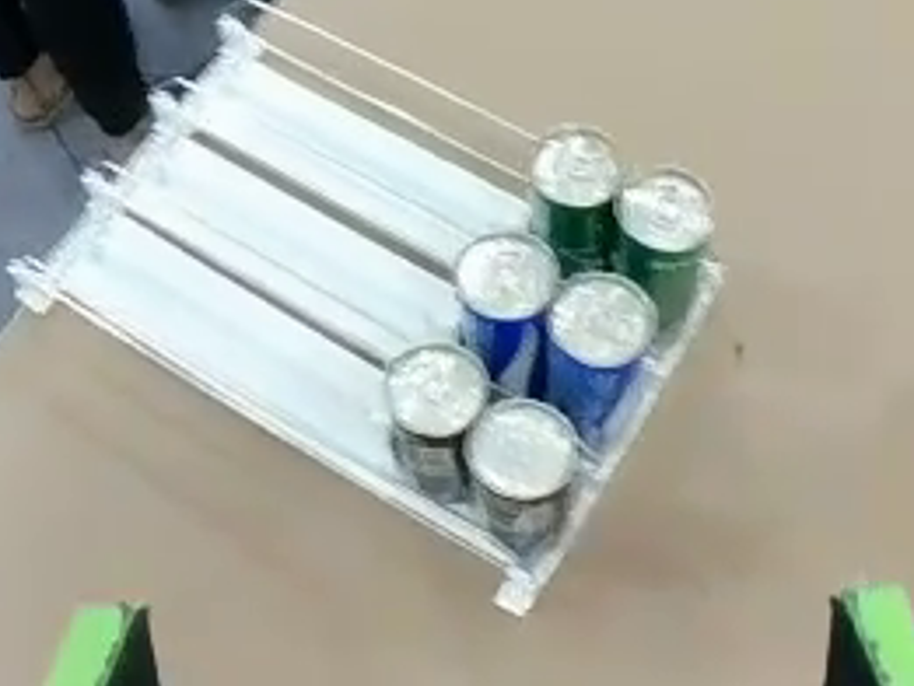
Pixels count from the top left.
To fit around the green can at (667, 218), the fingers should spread 47 mm.
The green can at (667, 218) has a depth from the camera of 651 mm.
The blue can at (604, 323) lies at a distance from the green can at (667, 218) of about 69 mm.
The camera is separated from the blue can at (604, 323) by 622 mm.
